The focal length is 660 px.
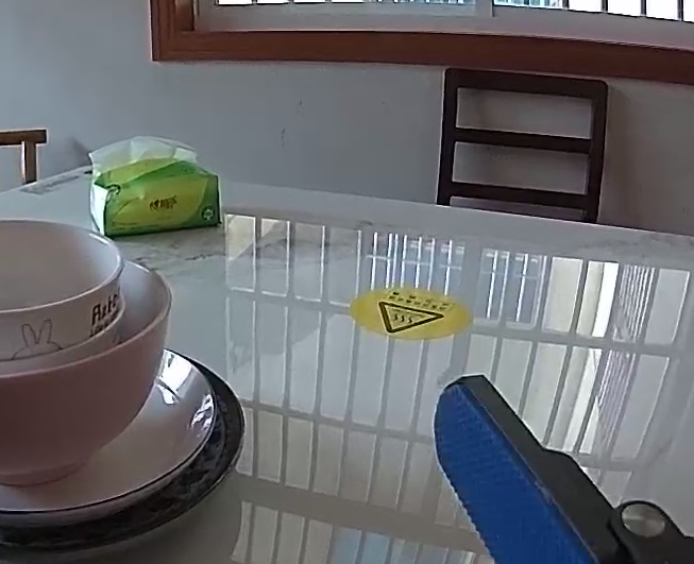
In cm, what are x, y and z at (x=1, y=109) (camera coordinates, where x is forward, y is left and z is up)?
(160.5, 95.7, 47.8)

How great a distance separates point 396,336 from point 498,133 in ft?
2.949

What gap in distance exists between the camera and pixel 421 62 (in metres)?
1.288

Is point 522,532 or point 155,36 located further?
point 155,36

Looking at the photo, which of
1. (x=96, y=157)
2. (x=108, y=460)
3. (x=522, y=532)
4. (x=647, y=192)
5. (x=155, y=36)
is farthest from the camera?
(x=155, y=36)

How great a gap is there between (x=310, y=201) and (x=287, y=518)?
0.568 meters

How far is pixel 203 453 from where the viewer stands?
0.283 metres

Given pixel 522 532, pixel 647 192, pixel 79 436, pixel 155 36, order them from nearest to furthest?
pixel 522 532
pixel 79 436
pixel 647 192
pixel 155 36

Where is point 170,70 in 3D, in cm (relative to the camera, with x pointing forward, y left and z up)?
(143.9, 40.4, 49.6)

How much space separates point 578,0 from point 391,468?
1349 mm

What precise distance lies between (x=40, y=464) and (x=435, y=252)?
487 millimetres

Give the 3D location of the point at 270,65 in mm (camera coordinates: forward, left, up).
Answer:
(1374, 157, 472)

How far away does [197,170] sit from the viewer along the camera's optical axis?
69.4 cm

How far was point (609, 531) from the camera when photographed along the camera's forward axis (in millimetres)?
84

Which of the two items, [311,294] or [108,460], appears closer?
[108,460]

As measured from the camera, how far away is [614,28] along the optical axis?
126.9 centimetres

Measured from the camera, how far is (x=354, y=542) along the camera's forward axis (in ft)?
0.948

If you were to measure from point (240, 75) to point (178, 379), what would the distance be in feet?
3.879

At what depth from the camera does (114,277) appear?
261 mm

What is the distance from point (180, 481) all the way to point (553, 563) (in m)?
0.207

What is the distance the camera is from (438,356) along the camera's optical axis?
0.463m

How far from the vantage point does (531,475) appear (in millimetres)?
96

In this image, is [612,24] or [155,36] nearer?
[612,24]
